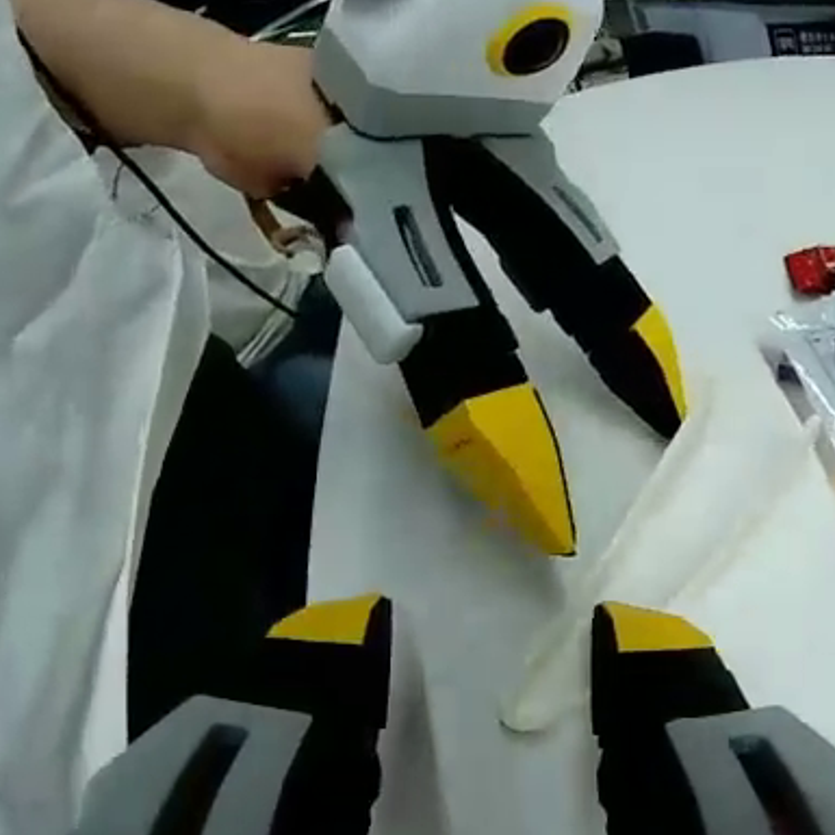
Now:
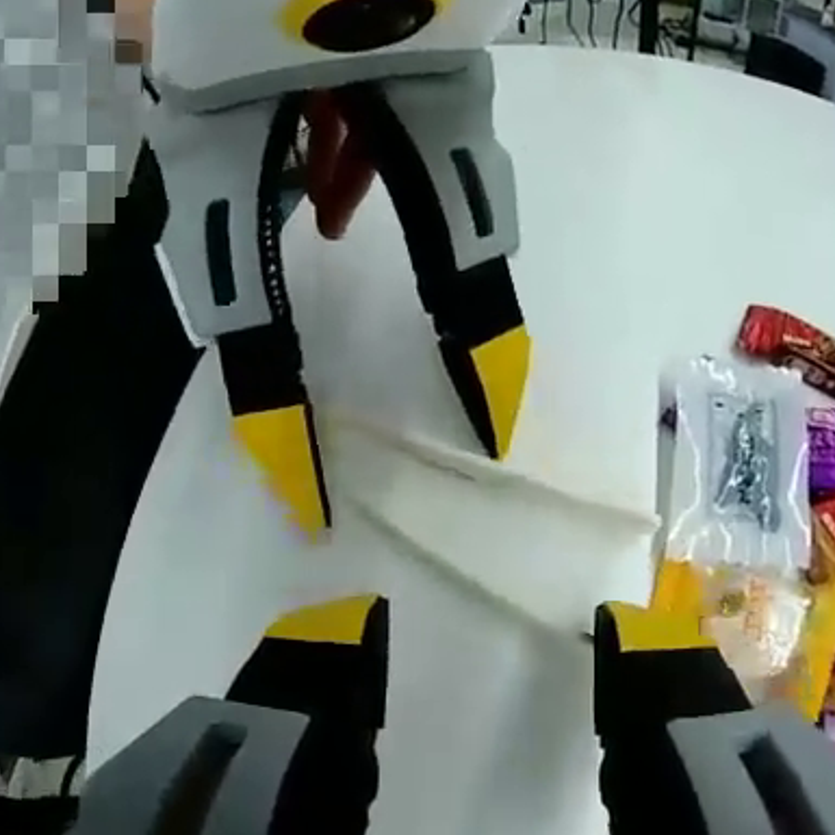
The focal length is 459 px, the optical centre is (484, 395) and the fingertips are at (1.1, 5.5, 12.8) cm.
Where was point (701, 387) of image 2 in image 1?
[795, 335]
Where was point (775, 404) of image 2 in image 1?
out of view
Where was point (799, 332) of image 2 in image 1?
[834, 256]
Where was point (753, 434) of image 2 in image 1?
out of view
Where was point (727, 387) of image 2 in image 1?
[814, 324]
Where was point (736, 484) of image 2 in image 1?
out of view
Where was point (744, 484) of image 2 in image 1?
out of view
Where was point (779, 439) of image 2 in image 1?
out of view
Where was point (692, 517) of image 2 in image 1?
out of view
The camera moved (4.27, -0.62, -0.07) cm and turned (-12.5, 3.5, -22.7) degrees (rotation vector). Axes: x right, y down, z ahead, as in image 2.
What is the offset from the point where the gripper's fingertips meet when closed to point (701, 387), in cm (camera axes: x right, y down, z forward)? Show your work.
Same point in image 1: (795, 335)
Lens distortion: too large to triangulate
Depth by eye ≈ 16.2 cm
Right of the camera ≈ 8.3 cm
Down from the camera ≈ -0.3 cm
Offset = (right, down, depth) - fingertips = (8.3, -0.3, 16.2) - (1.1, 5.5, 12.8) = (7.2, -5.8, 3.4) cm
Would closing now pinch that exact spot? no
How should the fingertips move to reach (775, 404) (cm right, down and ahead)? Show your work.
Same point in image 1: out of view, so can't triangulate
Depth by eye ≈ 15.1 cm
Right of the camera ≈ 11.2 cm
Down from the camera ≈ 0.3 cm
Offset = (right, down, depth) - fingertips = (11.2, 0.3, 15.1) - (1.1, 5.5, 12.8) = (10.1, -5.2, 2.3) cm
Would closing now pinch that exact spot? no
